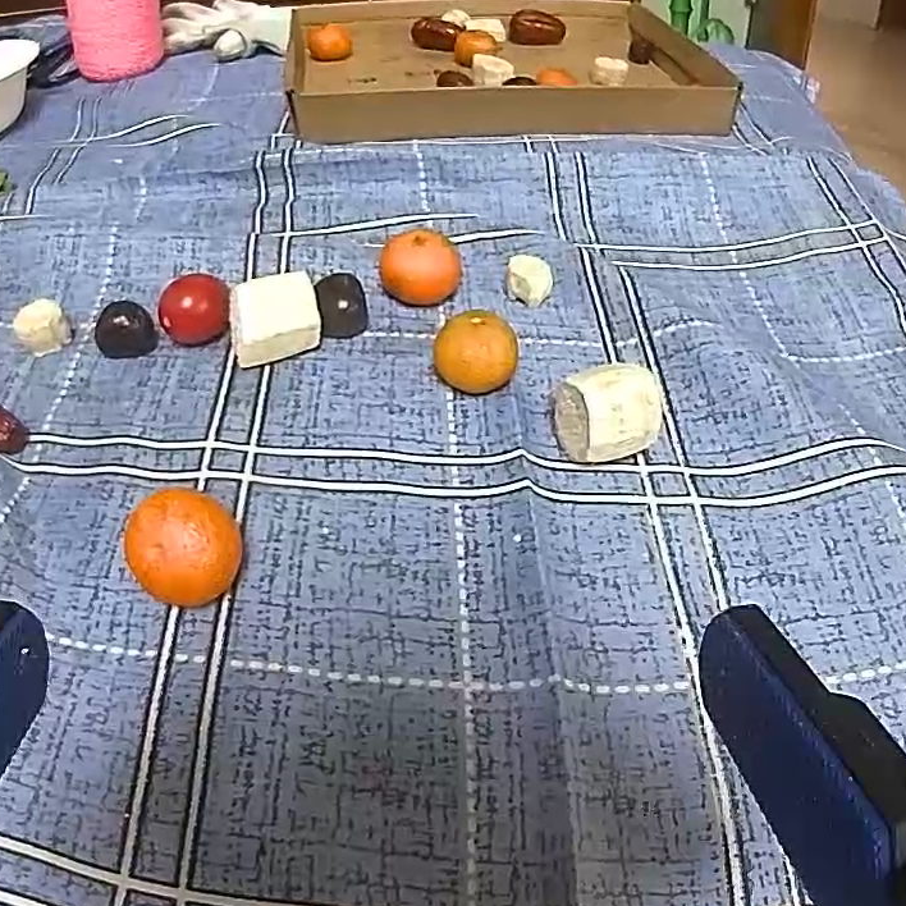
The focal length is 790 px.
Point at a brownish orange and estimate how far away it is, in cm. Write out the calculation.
Pixel: (183, 547)
Endpoints: (139, 503), (225, 589)
Apparent size = sqrt((225 - 139)**2 + (589 - 503)**2) = 122 px
Actual size ~ 3.5 cm
Depth = focal length * actual size / apparent size = 790 * 3.5 / 122 = 22.7 cm
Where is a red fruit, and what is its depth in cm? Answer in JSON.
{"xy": [197, 298], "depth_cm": 31.4}
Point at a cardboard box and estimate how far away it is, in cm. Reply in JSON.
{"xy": [383, 96], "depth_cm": 45.0}
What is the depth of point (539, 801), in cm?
17.6
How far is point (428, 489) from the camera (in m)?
0.26
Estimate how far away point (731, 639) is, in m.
0.09
